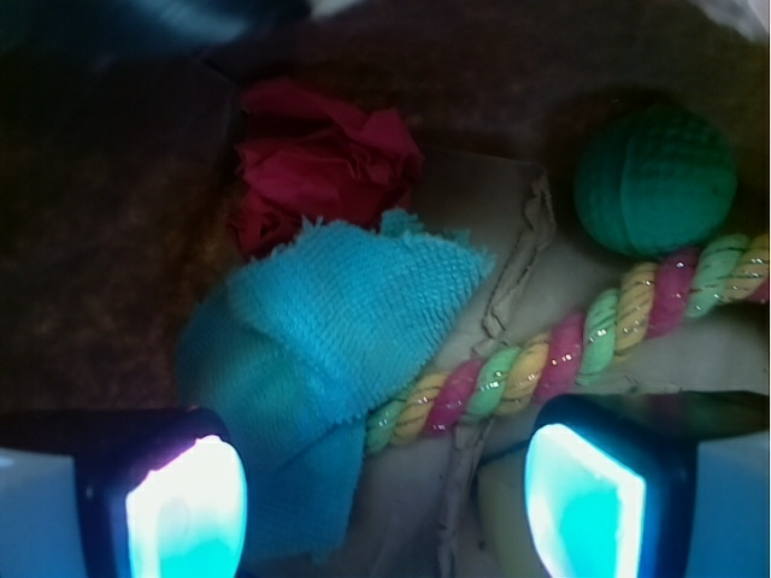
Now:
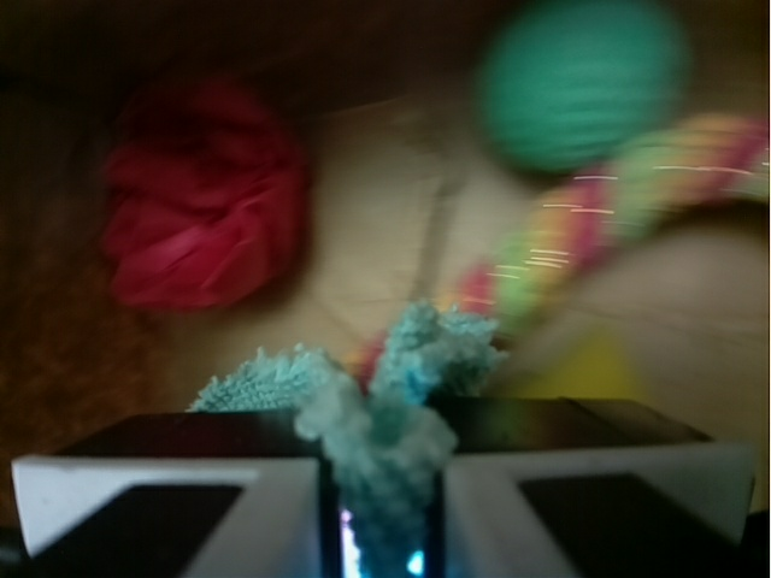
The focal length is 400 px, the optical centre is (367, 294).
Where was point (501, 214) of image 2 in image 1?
[579, 281]
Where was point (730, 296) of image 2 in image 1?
[730, 388]
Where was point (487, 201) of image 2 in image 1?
[569, 266]
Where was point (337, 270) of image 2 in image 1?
hidden
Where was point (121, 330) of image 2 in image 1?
[180, 298]
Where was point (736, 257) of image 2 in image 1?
[740, 358]
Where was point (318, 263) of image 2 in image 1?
hidden
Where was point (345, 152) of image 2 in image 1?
[454, 186]
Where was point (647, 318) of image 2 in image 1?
[669, 392]
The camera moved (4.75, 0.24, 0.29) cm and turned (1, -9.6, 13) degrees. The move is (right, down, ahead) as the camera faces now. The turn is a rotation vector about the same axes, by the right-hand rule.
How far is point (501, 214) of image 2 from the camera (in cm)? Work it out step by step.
In image 1: (579, 281)
Lens distortion: small
With the camera's turn undone = (579, 281) rotated by (-1, 9.6, -13) degrees = (664, 226)
Shift in x = 664 - 501 = 163 px
Pixels from centre = 664 - 367 = 297 px
Depth = (focal length × move right - pixels from centre × move ahead) / shift = (400 × 4.75 - 297 × 0.29) / 163 = (1900 - 86.13) / 163 = 1813.87 / 163 = 11.1 cm
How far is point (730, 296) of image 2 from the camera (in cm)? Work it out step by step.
In image 1: (730, 388)
Lens distortion: too large to triangulate
Estimated depth ≈ 9.3 cm
